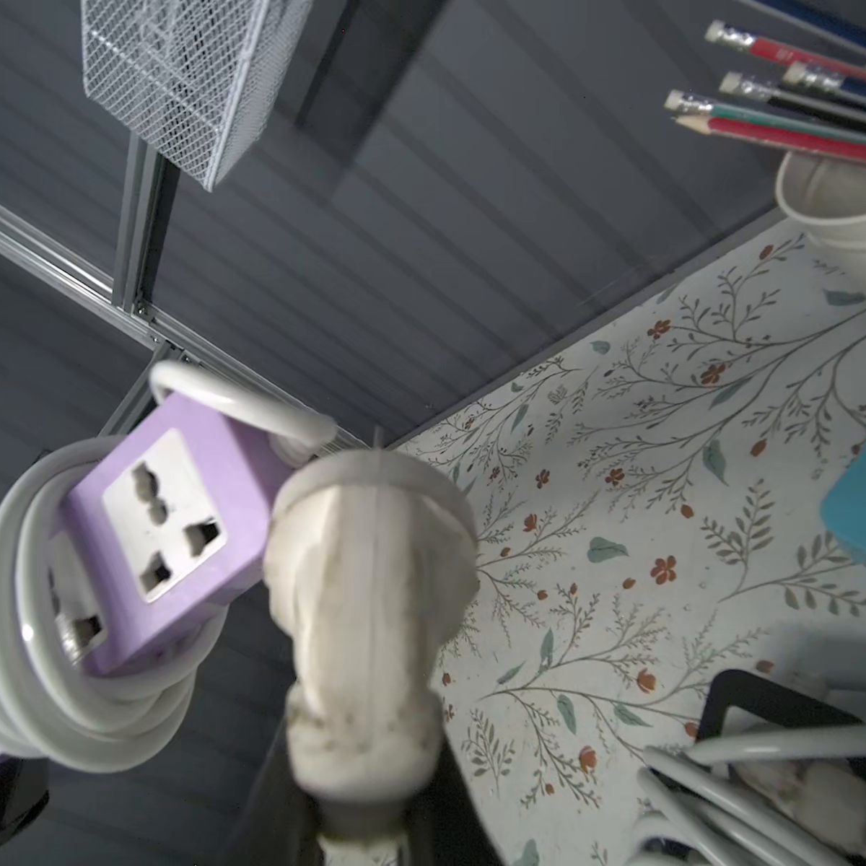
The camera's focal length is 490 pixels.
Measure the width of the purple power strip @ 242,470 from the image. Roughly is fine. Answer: About 7 centimeters
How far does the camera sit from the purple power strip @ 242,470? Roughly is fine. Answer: About 12 centimeters
